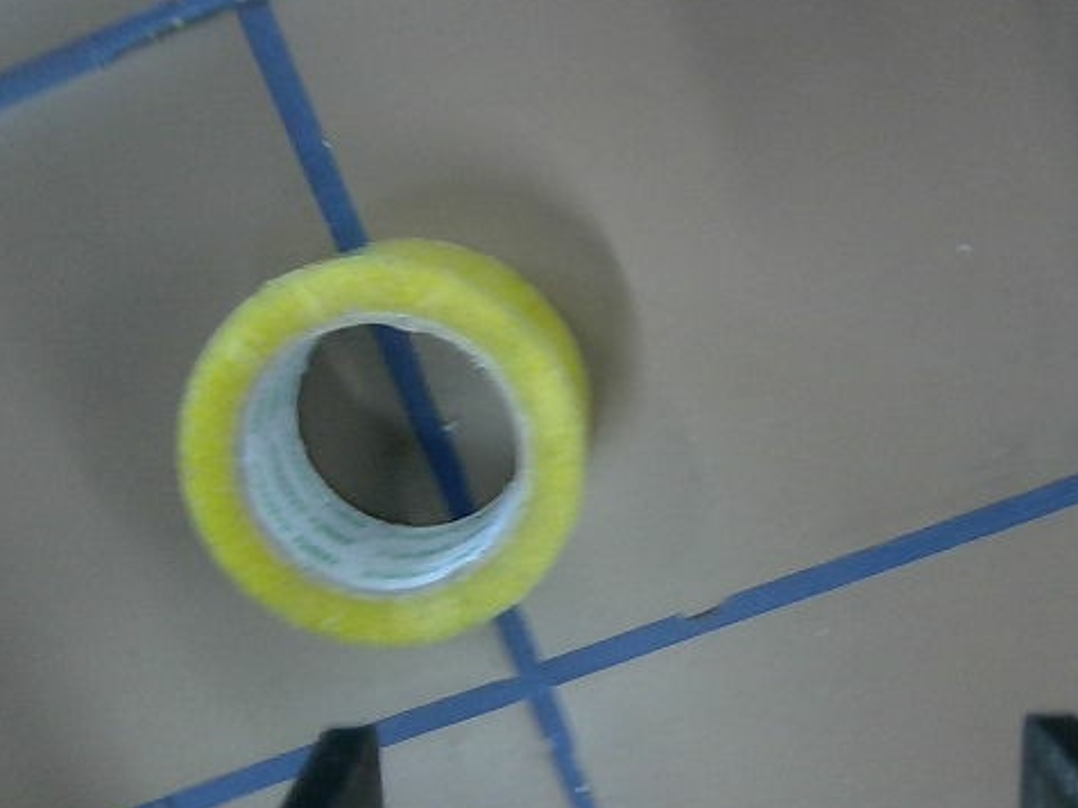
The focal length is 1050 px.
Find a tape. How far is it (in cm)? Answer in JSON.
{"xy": [347, 573], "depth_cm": 30.5}
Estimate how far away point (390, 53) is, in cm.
30.9
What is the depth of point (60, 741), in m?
0.363
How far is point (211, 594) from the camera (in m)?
0.351
